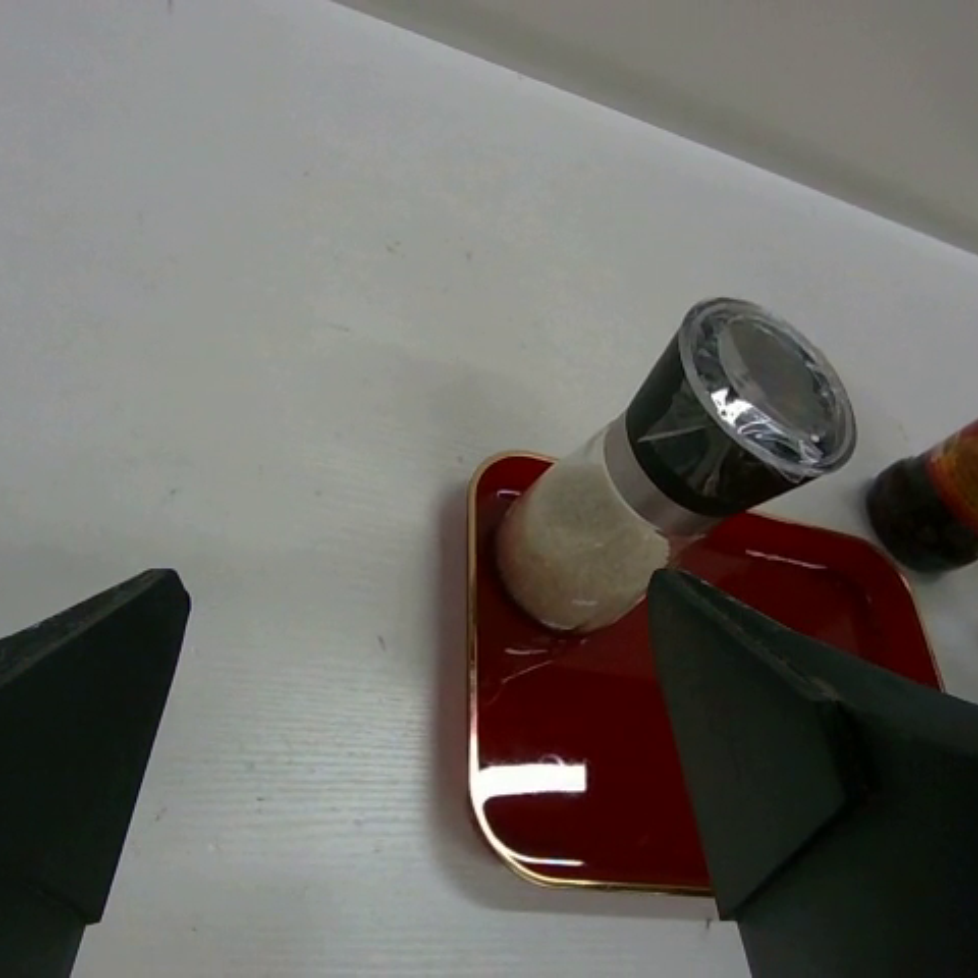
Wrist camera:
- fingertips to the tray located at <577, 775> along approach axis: 2.5 cm
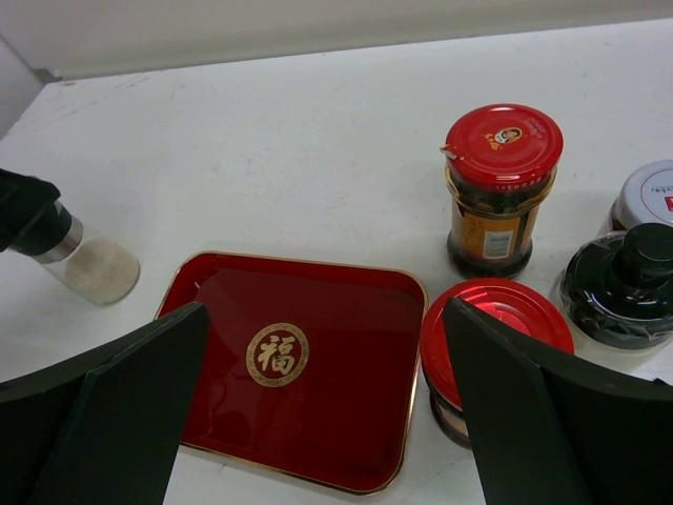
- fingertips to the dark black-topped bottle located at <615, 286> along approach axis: 3.7 cm
